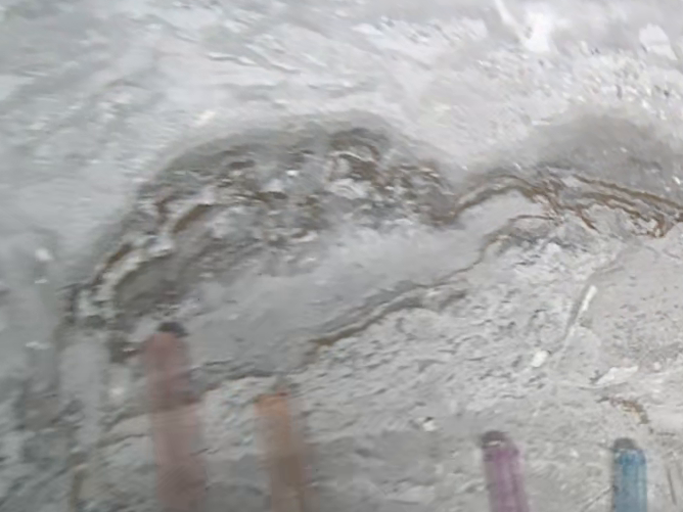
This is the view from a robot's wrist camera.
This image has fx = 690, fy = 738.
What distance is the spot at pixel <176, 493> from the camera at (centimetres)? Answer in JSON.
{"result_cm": 20.6}

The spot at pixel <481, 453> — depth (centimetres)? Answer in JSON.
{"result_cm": 19.8}

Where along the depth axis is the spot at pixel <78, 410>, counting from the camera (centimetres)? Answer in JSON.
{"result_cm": 21.8}

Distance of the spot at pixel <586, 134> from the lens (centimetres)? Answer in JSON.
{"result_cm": 23.3}

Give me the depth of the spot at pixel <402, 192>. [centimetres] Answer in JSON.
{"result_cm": 23.2}

